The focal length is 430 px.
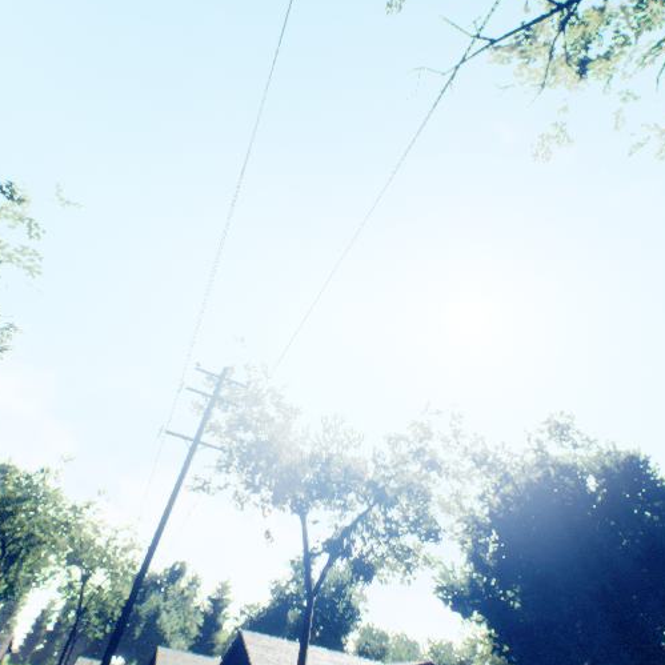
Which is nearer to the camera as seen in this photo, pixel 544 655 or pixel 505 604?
pixel 544 655

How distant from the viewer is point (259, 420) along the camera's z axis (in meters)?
24.0

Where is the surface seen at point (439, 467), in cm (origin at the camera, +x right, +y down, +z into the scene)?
(592, 740, 2346)

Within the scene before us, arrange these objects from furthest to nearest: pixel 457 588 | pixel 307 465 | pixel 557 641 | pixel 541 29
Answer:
1. pixel 457 588
2. pixel 557 641
3. pixel 307 465
4. pixel 541 29

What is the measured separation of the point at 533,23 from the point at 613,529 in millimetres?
39096

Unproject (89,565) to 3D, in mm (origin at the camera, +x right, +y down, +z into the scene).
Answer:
(-44254, 42740, 80241)

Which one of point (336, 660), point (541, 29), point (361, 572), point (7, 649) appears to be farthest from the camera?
point (7, 649)

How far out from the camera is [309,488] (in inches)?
1037

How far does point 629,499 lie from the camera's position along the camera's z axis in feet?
124

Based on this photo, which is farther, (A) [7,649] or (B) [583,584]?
(A) [7,649]

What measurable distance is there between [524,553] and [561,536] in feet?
12.6

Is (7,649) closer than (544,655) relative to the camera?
No

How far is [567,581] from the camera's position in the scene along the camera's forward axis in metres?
38.1

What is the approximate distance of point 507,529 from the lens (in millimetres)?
37254

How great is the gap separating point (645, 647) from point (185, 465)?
41.1 m

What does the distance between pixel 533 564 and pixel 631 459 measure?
13163mm

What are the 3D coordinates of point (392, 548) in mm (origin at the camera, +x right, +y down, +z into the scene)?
(2979, 10535, 20960)

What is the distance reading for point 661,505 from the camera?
35.5 m

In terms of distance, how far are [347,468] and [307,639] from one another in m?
7.89

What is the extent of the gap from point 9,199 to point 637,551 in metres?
48.8

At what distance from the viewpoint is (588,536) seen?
1421 inches

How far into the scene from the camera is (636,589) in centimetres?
3427

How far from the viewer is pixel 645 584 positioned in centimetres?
3365
